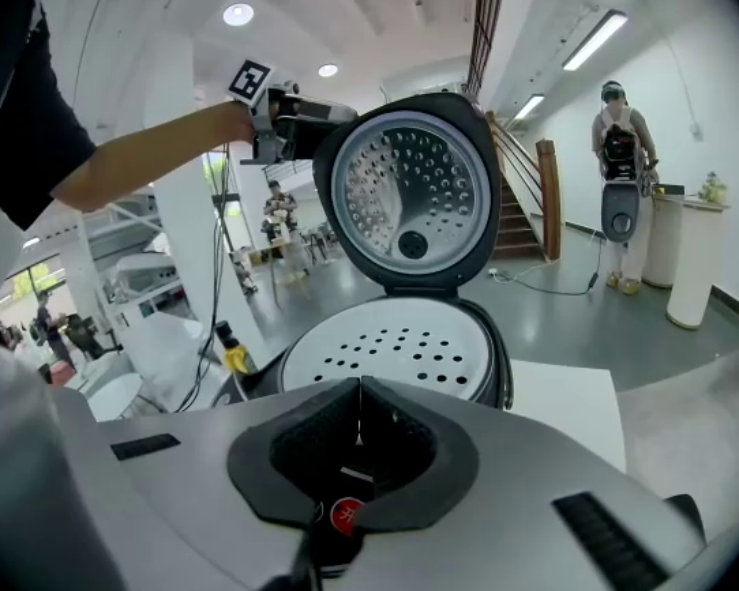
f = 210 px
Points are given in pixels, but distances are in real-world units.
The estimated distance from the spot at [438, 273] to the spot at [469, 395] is 198 millimeters.
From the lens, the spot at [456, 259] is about 285 millimeters away.
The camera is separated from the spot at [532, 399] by 291 millimeters.
